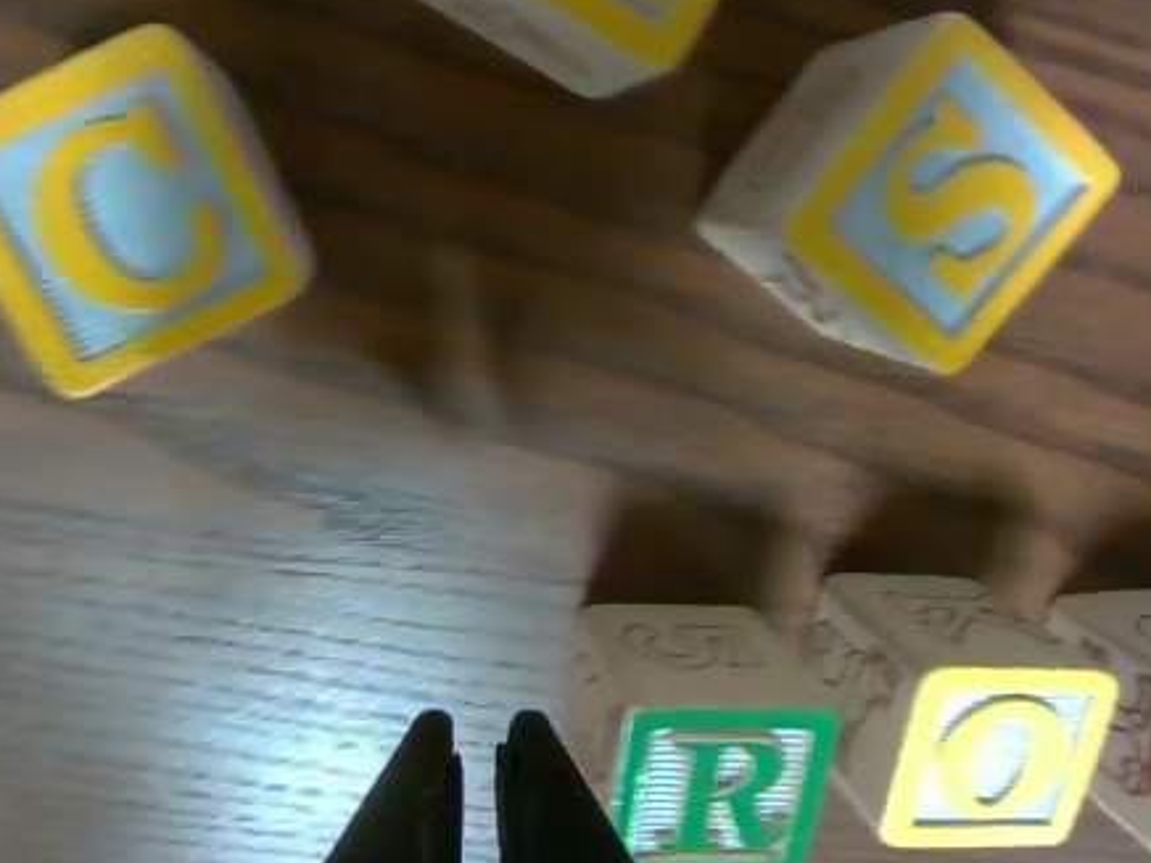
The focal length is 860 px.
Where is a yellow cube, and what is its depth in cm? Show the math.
Position in the image: (98, 178)
Endpoints: (44, 72), (183, 350)
Span in pixels = √((183 − 44)² + (350 − 72)²) = 311 px
True span ≈ 3.0 cm
Depth = focal length × true span / span in pixels = 860 × 3.0 / 311 = 8.3 cm
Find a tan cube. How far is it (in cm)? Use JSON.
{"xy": [703, 716], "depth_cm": 11.3}
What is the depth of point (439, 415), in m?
0.128
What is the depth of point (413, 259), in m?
0.121
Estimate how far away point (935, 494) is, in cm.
14.0
